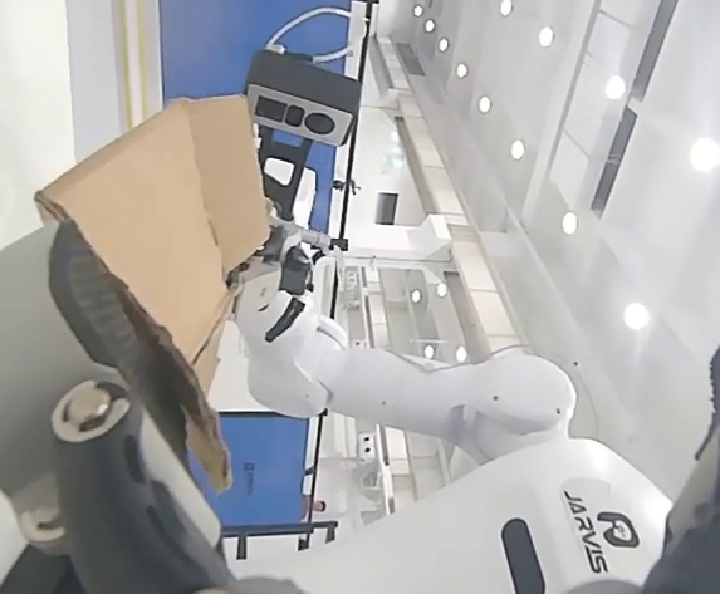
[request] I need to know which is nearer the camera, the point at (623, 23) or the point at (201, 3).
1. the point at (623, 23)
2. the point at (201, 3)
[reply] 2
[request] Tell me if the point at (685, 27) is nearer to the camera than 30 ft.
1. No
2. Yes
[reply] 2
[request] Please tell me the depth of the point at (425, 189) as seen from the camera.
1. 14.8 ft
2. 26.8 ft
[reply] 2
